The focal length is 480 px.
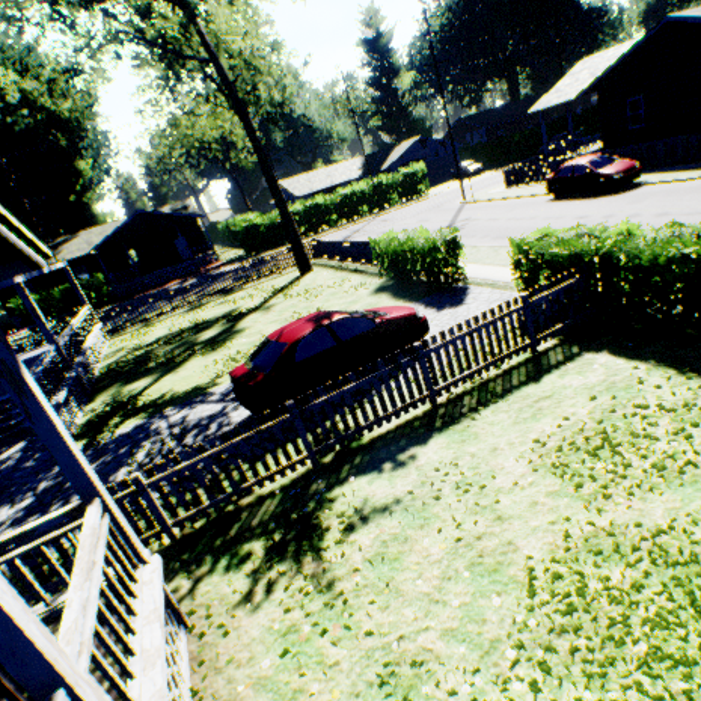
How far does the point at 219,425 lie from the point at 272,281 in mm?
18695

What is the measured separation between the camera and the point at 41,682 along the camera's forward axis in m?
2.95

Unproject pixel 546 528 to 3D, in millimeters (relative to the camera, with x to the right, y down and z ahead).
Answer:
(2342, 2127, 5440)

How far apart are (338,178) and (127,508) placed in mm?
59749

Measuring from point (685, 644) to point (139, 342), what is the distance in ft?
79.5

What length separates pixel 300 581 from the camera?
6.03m

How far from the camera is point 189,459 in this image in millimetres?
7698

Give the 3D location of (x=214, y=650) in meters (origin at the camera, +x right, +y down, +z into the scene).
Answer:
(-1.54, 3.45, 5.49)

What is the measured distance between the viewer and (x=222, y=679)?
16.7ft

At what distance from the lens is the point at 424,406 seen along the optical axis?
918 cm

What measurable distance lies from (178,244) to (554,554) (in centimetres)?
5533

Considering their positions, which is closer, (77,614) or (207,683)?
(77,614)

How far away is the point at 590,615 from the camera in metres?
4.29

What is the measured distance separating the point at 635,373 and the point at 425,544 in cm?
485

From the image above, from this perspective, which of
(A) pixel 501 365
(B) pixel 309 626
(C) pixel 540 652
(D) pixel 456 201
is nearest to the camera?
(C) pixel 540 652

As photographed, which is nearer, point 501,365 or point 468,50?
point 501,365

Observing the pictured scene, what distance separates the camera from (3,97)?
57205mm

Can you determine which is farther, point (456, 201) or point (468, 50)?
point (468, 50)

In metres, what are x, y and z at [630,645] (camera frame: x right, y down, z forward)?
(2.48, 2.62, 3.92)

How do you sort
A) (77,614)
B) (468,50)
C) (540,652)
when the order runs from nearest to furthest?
(77,614) < (540,652) < (468,50)

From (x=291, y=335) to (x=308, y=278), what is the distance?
16145 mm

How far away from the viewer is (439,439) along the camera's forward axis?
26.1 feet

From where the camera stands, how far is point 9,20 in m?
21.5
